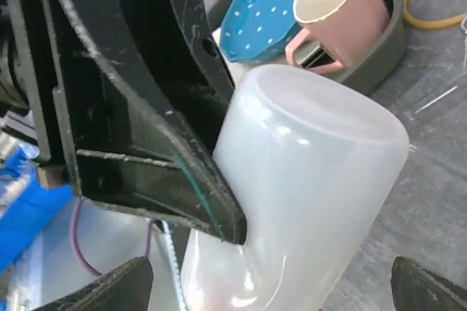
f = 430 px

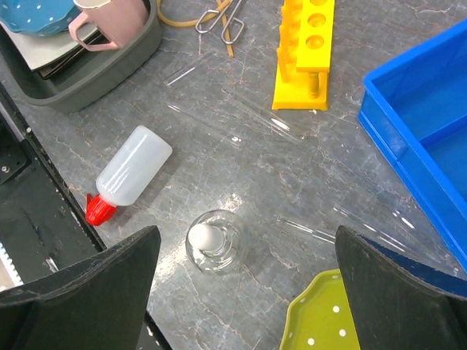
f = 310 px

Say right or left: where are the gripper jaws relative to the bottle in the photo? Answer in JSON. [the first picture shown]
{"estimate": "left"}
